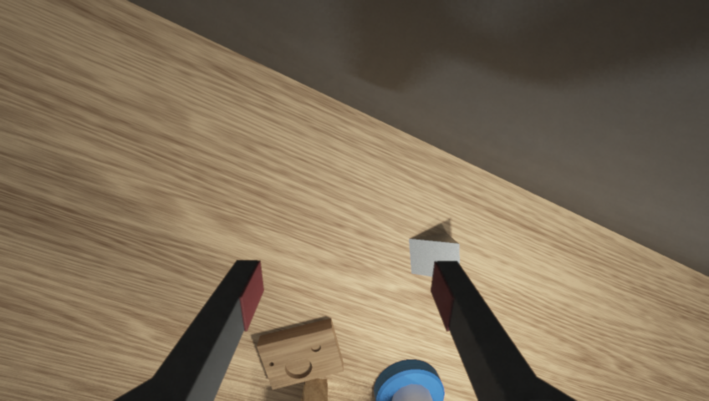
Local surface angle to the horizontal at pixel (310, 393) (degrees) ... 90
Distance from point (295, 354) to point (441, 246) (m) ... 0.209
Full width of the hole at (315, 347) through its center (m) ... 0.012
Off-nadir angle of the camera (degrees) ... 16
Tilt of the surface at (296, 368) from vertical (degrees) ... 90
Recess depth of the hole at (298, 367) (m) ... 0.006
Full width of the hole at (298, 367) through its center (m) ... 0.032
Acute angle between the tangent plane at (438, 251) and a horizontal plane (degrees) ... 35
